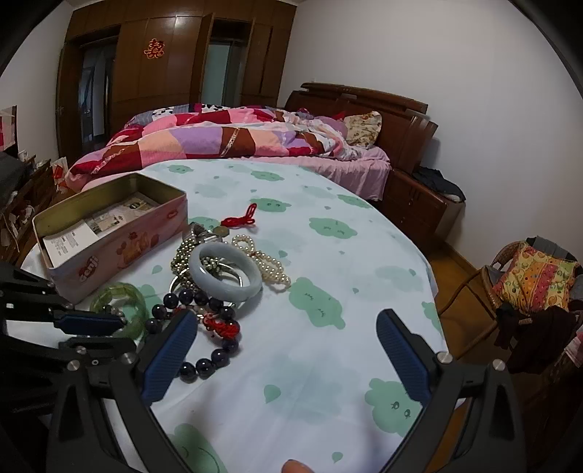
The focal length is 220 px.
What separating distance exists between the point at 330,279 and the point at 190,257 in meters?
0.145

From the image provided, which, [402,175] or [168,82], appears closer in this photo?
[402,175]

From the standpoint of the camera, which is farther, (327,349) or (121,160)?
(121,160)

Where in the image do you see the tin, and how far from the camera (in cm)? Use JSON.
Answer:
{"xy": [120, 251], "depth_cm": 18.9}

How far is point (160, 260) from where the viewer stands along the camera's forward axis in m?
0.223

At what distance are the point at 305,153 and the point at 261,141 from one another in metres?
0.281

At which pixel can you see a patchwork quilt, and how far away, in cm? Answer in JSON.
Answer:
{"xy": [219, 138], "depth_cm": 93.4}

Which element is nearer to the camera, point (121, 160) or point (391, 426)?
point (391, 426)

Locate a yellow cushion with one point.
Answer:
(536, 280)

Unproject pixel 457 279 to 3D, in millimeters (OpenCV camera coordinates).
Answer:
(1264, 230, 1257)

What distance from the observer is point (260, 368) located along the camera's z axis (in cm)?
14.6

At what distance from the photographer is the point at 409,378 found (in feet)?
0.223

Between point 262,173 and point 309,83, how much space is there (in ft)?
8.764

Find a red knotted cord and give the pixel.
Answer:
[243, 220]

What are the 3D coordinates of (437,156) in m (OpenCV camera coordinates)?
(1.234, -0.739, 1.374)

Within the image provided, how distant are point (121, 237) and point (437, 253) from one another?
6.282ft

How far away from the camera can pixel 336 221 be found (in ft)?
1.112

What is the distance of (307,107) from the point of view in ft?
7.383

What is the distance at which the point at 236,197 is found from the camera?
0.365 metres

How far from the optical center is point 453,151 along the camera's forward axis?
124.1cm

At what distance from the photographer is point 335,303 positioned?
8.27 inches
